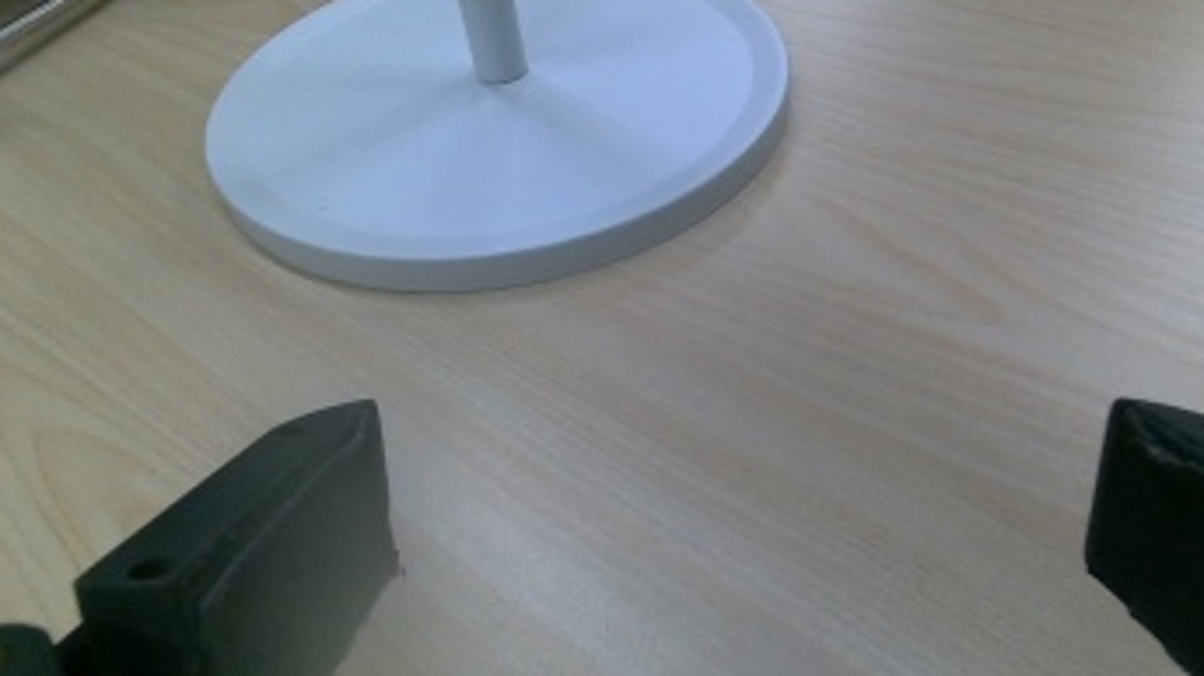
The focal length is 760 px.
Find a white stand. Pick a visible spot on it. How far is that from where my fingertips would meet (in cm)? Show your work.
Where the fingertips would meet: pixel (727, 425), depth ≈ 11.2 cm
White stand: pixel (449, 152), depth ≈ 24.5 cm
Ahead = object depth - fingertip depth = 24.5 - 11.2 = 13.3 cm
Right of the fingertips ≈ -7.9 cm
Down from the fingertips ≈ -8.0 cm
Distance = √(ahead² + right² + down²) = √(13.3² + (-7.9)² + (-8.0)²) = 17.4 cm
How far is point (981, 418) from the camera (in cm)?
17.8
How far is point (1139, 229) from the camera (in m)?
0.22
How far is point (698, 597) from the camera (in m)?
0.15
